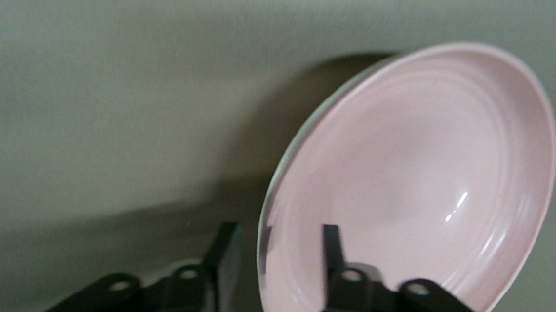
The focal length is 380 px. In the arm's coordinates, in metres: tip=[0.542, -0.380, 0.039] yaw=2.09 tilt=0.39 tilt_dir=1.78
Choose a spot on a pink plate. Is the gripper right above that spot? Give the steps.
Pink plate: pixel (418, 180)
Where the gripper would land: (272, 246)
Gap right in the image ≈ 0.092 m
Gap up in the image ≈ 0.013 m
Image right, in the arm's axes = (cos(yaw), sin(yaw)) = (cos(2.09), sin(2.09)) = (-0.496, 0.868)
Image up, in the arm's axes = (-sin(yaw), cos(yaw)) = (-0.868, -0.496)
Move = gap right * image right + gap up * image up = 0.092 * (-0.496, 0.868) + 0.013 * (-0.868, -0.496) = (-0.057, 0.073) m
New position = tip + move = (0.542, -0.380) + (-0.057, 0.073) = (0.485, -0.307) m
Length of the move = sqrt((-0.057)^2 + 0.073^2) = 0.093 m
Lined up (within 0.02 m)? 0.093 >= 0.02, so no
